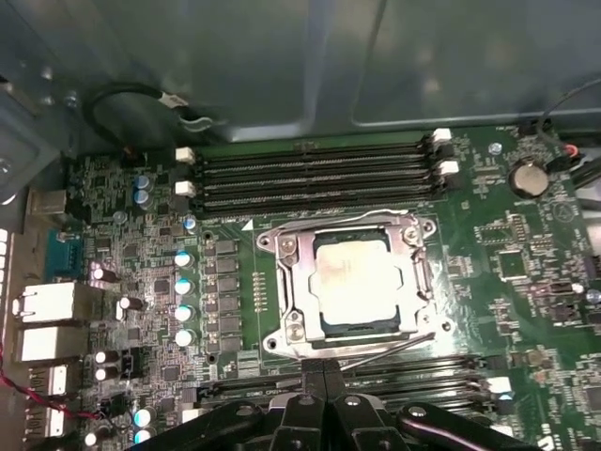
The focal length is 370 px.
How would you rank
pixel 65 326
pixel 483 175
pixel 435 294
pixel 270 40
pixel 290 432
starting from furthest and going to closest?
1. pixel 483 175
2. pixel 435 294
3. pixel 65 326
4. pixel 270 40
5. pixel 290 432

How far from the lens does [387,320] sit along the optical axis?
19.5cm

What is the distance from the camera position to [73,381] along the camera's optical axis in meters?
0.182

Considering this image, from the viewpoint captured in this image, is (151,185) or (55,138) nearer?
(55,138)

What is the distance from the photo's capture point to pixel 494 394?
18.0cm

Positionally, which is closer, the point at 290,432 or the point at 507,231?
the point at 290,432

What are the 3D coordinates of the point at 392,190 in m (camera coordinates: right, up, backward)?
(0.056, 0.023, -0.220)

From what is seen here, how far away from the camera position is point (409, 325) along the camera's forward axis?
19.5 centimetres

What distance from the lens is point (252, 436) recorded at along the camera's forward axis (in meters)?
0.101

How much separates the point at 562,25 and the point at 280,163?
148mm

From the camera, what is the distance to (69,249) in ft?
0.655

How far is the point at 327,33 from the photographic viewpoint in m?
0.153

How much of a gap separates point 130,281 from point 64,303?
3.7cm

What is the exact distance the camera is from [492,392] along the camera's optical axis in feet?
0.587

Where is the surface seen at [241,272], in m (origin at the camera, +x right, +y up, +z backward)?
(-0.031, -0.024, -0.206)

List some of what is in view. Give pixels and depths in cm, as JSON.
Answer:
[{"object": "thin retention lever", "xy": [416, 340], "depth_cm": 19.6}, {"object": "metal-framed socket", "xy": [282, 287], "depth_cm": 20.1}, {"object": "green motherboard", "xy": [526, 255], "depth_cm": 21.3}, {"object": "cpu", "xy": [355, 279], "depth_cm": 19.9}]

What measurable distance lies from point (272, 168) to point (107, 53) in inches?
3.93

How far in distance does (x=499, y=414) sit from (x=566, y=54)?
177mm
